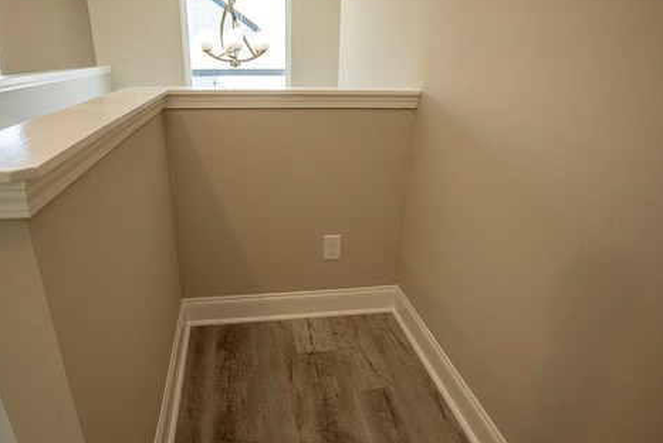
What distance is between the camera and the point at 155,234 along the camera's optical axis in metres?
1.38

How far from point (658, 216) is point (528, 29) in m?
0.59

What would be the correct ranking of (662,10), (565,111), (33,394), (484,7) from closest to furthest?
(33,394), (662,10), (565,111), (484,7)

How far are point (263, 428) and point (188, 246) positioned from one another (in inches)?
34.0

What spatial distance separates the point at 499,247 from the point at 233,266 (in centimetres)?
118

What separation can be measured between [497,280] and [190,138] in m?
1.27

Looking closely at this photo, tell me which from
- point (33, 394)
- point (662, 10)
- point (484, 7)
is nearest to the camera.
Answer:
point (33, 394)

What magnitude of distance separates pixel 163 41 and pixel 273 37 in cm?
131

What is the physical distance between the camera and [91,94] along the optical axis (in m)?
4.35

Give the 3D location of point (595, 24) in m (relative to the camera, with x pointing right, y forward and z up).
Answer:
(0.54, 0.91, 0.40)

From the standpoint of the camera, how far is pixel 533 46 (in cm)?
110

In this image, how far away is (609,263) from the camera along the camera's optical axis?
89 centimetres

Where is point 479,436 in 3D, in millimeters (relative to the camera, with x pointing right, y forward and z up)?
(491, 1389, -719)

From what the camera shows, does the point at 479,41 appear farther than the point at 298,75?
No

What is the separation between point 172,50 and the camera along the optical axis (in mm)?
5131

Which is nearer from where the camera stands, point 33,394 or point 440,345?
point 33,394

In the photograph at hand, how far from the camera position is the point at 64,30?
5079mm

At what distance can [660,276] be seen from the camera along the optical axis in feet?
2.56

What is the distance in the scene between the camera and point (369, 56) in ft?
8.00

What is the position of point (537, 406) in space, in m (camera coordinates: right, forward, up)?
(0.55, 1.12, -0.50)

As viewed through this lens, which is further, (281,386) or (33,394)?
(281,386)

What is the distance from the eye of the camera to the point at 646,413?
81 centimetres

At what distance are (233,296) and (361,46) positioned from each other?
165 centimetres
